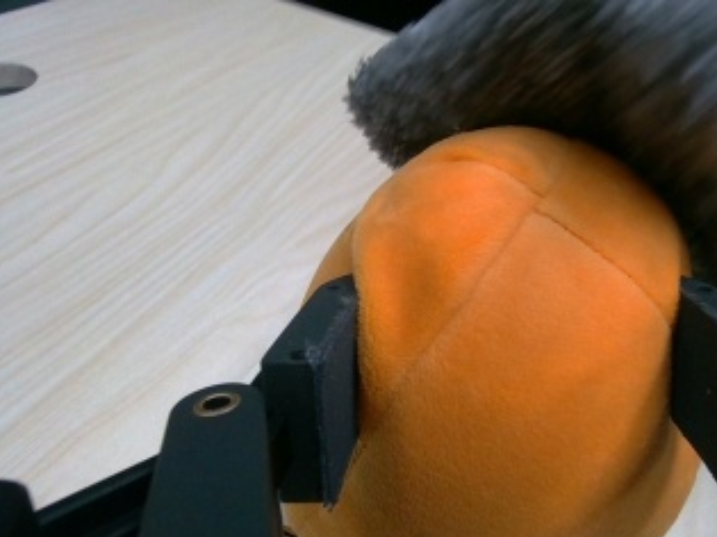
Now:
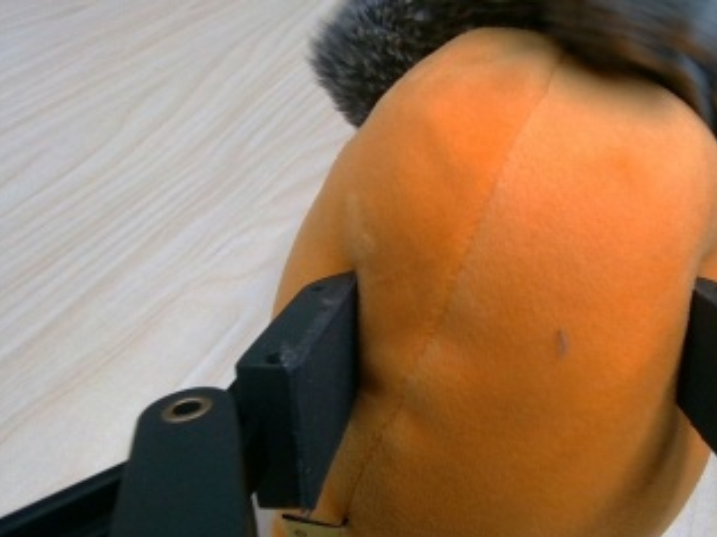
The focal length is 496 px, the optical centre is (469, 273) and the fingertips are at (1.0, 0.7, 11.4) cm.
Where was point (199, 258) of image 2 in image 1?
[229, 297]
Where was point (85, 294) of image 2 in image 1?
[129, 327]
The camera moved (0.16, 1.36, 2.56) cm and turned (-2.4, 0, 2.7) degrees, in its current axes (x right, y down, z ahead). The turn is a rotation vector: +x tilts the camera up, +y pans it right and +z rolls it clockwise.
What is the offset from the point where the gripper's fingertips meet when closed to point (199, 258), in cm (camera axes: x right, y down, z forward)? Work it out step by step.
Same point in image 1: (229, 297)
Lens distortion: small
With the camera's turn undone = (229, 297) rotated by (2.4, 0, -2.7) degrees = (230, 287)
Shift in x = 230 - 199 = 31 px
Pixels from centre = 230 - 469 = -239 px
Depth = (focal length * move right - pixels from centre * move ahead) / shift = (496 * 0.16 - (-239) * 2.56) / 31 = (79.36 - (-611.84)) / 31 = 691.2 / 31 = 22.3 cm
Right of the camera = (x - centre x) * depth / focal length = (199 - 469) * 22.3 / 496 = -12.1 cm
Down from the camera = (y - centre y) * depth / focal length = (258 - 273) * 22.3 / 496 = -0.7 cm
From the fingertips = (right, down, depth) - fingertips = (-12.1, -0.7, 22.3) - (1.0, 0.7, 11.4) = (-13.1, -1.4, 10.9) cm
If I closed now, would that point be between the fingertips? no
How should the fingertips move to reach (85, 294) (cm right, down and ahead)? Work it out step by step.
Same point in image 1: (129, 327)
Lens distortion: small
With the camera's turn undone = (129, 327) rotated by (2.4, 0, -2.7) degrees = (133, 322)
Shift in x = 133 - 85 = 48 px
Pixels from centre = 133 - 469 = -336 px
Depth = (focal length * move right - pixels from centre * move ahead) / shift = (496 * 0.16 - (-336) * 2.56) / 48 = (79.36 - (-860.16)) / 48 = 939.52 / 48 = 19.6 cm
Right of the camera ≈ -15.4 cm
Down from the camera ≈ 0.9 cm
From the fingertips = (right, down, depth) - fingertips = (-15.4, 0.9, 19.6) - (1.0, 0.7, 11.4) = (-16.4, 0.2, 8.2) cm
If I closed now, would that point be between the fingertips? no
